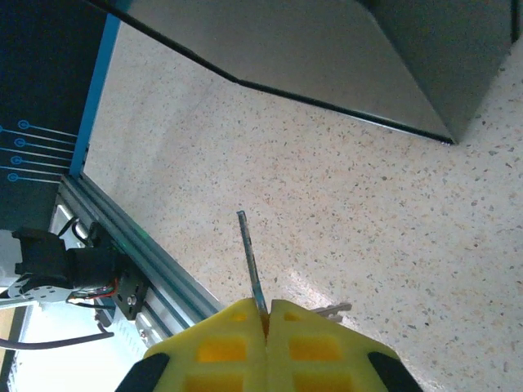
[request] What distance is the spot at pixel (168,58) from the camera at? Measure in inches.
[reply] 18.2 in.
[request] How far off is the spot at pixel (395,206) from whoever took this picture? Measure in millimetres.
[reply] 243 mm.
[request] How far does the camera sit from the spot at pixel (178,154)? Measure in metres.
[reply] 0.427 m.
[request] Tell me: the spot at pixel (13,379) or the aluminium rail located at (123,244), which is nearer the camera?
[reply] The aluminium rail located at (123,244).
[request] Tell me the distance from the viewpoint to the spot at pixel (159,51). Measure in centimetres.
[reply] 48.1 cm.
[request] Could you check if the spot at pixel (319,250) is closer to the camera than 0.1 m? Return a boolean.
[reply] False
